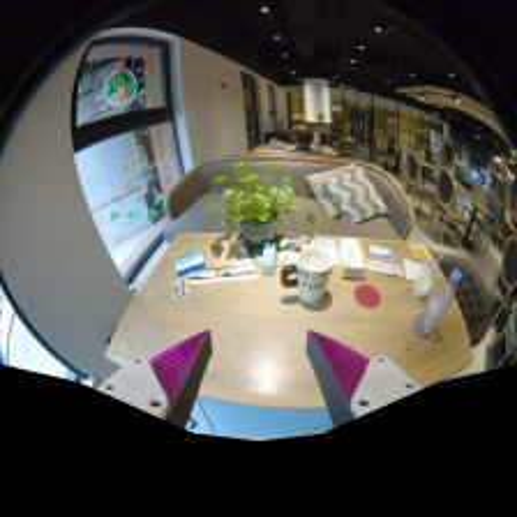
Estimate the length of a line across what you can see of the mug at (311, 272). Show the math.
Actual size ≈ 12.3 cm
Edges: (297, 290), (326, 254)
Size in pixels = sqrt((326 - 297)^2 + (290 - 254)^2) = 46 px
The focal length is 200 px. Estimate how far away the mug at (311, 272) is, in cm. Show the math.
Distance = focal length * actual size / size in pixels = 200 * 12.3 / 46 = 53.5 cm
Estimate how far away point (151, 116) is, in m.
1.148
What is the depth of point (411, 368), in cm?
33.4
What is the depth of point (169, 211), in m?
1.355
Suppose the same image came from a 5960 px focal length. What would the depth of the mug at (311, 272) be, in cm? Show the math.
Distance = focal length * actual size / size in pixels = 5960 * 12.3 / 46 = 1593.7 cm
